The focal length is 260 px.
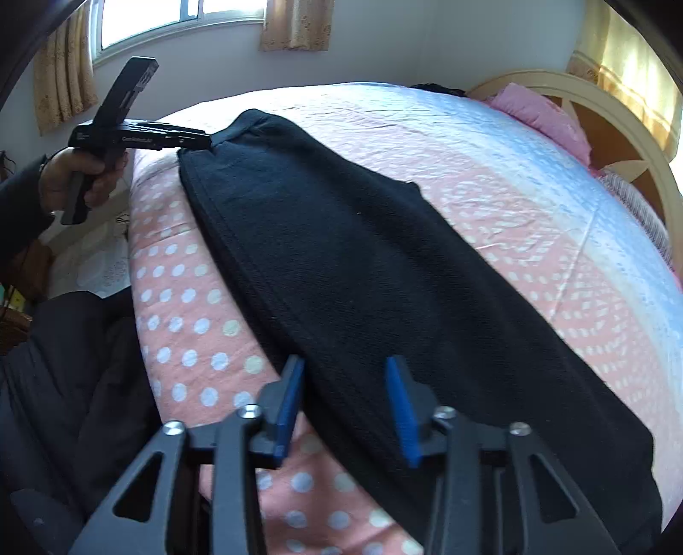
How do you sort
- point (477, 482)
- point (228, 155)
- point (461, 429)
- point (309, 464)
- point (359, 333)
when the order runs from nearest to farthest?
point (477, 482) → point (461, 429) → point (309, 464) → point (359, 333) → point (228, 155)

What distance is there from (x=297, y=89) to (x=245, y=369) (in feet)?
2.227

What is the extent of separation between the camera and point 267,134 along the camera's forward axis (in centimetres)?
24.3

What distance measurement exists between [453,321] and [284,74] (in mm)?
1562

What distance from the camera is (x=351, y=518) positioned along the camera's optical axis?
0.085m

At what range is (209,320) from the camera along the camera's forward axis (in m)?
0.135

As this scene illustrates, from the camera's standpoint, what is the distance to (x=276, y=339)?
0.126 meters

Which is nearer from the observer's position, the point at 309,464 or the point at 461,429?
the point at 461,429

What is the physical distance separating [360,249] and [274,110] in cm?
38.2

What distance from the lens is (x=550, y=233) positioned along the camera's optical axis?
0.797ft

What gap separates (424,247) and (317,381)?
0.103m

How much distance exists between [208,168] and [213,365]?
7.72 inches

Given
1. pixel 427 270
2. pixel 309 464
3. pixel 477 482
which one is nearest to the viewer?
pixel 477 482

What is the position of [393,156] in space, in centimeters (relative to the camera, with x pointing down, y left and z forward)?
(-16.7, -6.0, 28.5)

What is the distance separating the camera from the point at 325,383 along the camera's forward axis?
0.110 m

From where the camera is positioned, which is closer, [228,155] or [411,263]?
[411,263]

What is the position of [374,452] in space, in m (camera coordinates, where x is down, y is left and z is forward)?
(0.068, -0.013, 0.096)

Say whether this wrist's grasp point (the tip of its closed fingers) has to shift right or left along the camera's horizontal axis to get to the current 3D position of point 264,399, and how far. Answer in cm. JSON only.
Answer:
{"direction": "left", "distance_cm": 2.9}

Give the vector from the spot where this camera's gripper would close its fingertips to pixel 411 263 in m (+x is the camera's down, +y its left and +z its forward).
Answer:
(-0.055, -0.040, 0.028)

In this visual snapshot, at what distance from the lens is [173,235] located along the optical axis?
0.562 feet

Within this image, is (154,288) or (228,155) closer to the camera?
(154,288)

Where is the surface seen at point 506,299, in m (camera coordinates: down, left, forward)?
(0.005, -0.106, 0.148)

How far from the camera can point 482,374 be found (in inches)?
4.72

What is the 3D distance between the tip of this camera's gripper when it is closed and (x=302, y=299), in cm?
4.1

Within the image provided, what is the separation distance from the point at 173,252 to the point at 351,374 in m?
0.153

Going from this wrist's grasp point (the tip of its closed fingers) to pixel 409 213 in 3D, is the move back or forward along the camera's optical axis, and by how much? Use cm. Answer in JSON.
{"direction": "forward", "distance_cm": 3.9}

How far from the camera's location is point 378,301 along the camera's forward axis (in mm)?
140
